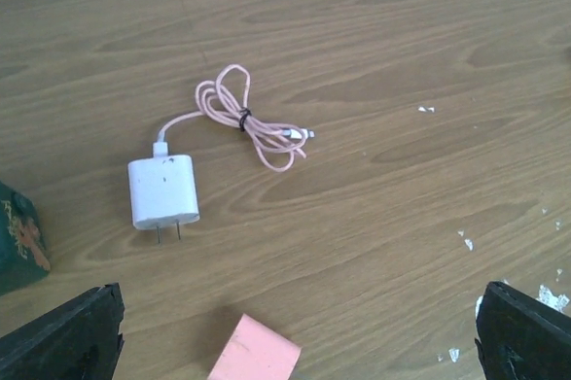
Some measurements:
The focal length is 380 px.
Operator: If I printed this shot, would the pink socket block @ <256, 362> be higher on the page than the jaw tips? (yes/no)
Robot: no
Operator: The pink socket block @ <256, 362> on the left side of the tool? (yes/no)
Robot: yes
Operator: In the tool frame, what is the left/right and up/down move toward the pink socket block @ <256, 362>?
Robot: left 2.3 cm / down 12.4 cm
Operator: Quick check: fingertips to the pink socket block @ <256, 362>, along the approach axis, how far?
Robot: 8.0 cm
